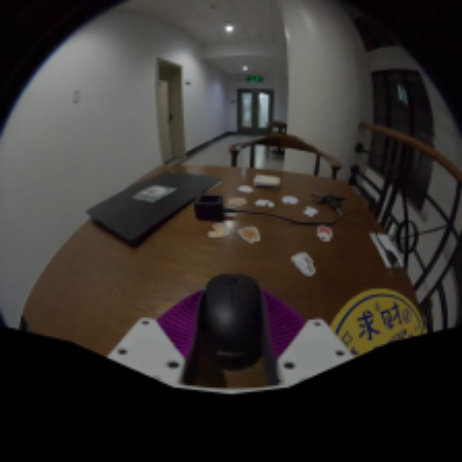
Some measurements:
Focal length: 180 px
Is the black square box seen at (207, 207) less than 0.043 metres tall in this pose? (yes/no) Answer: yes
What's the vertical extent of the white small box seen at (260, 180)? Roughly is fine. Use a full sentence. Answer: The white small box seen at (260, 180) stands 0.02 metres high.
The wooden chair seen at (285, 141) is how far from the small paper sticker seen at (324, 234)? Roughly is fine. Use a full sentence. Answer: The direct distance between the small paper sticker seen at (324, 234) and the wooden chair seen at (285, 141) works out to 1.04 metres.
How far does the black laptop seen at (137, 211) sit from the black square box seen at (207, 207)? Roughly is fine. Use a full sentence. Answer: The distance separating the black square box seen at (207, 207) and the black laptop seen at (137, 211) is roughly 0.16 metres.
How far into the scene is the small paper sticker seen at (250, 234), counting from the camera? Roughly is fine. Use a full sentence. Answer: In camera coordinates, the small paper sticker seen at (250, 234) has a depth of 0.30 metres.
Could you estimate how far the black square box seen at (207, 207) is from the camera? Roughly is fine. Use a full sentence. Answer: From the viewpoint of this photo, the black square box seen at (207, 207) is 0.33 metres away.
